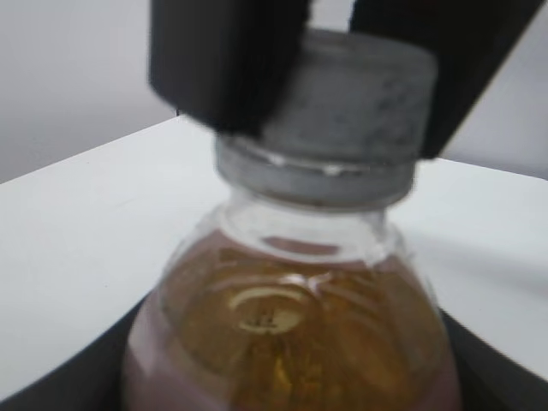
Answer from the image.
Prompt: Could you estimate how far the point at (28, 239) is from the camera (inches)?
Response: Estimated at 14.0 in.

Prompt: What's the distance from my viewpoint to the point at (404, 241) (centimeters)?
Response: Depth: 38.1 cm.

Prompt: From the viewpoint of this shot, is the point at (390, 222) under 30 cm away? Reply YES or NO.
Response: NO

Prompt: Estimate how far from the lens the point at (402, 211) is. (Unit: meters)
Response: I'd say 0.437 m.

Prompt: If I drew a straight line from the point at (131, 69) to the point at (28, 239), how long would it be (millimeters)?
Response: It comes to 415 mm.

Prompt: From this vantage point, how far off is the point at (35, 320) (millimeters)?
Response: Its depth is about 274 mm.

